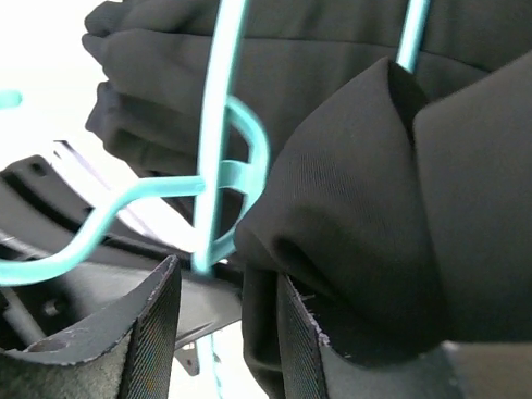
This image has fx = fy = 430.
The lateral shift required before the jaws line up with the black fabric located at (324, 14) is 45 mm to the right.
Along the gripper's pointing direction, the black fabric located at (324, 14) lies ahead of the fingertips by 120 mm.
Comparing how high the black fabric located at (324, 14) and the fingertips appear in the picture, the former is higher.
